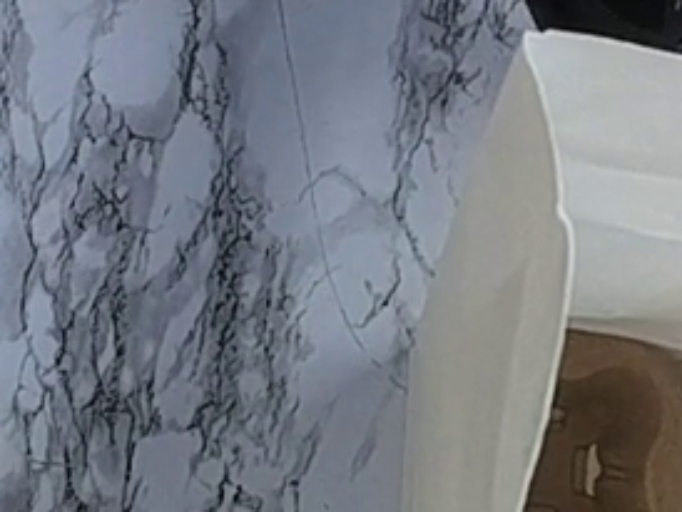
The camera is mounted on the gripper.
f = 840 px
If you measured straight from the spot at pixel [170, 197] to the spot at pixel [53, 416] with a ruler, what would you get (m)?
0.107 m
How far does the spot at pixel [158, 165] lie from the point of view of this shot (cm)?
36.7 cm
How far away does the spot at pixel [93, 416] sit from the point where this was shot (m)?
0.344 m
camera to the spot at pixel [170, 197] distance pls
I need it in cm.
36.4 cm
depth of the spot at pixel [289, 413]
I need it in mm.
343 mm
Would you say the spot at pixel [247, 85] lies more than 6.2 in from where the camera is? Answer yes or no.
Yes
